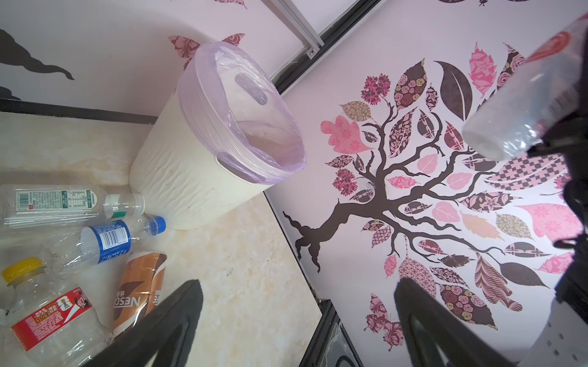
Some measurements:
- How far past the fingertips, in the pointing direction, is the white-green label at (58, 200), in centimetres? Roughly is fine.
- about 19 centimetres
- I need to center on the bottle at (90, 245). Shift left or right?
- left
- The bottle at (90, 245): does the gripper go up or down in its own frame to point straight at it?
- down
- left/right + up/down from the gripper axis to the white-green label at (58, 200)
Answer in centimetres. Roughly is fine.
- left: 34 centimetres, down: 8 centimetres
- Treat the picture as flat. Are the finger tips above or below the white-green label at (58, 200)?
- below
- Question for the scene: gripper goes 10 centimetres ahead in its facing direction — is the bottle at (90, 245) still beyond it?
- yes
